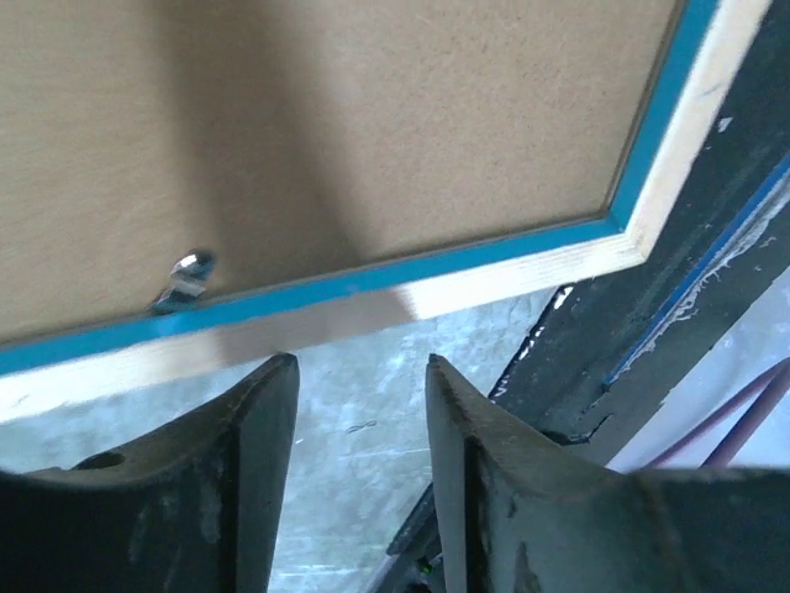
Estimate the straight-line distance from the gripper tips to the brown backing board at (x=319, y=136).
approximately 6.2cm
